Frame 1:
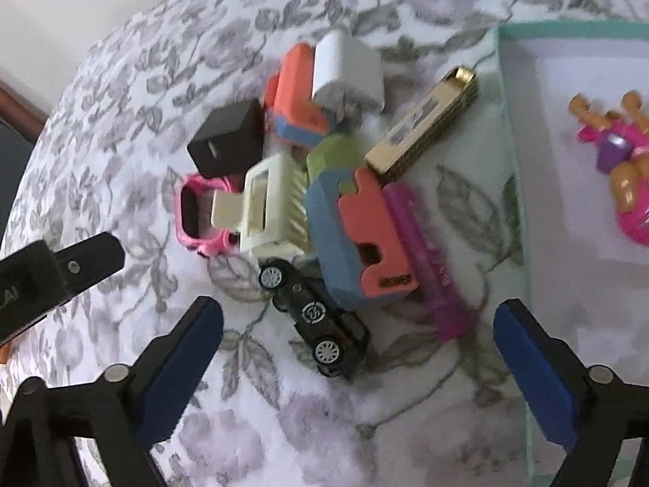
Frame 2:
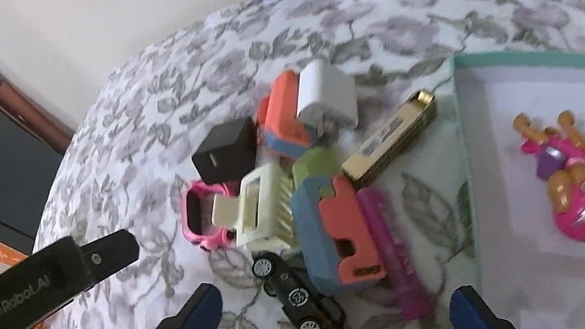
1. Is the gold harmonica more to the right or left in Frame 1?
Right
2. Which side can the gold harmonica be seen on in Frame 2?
Right
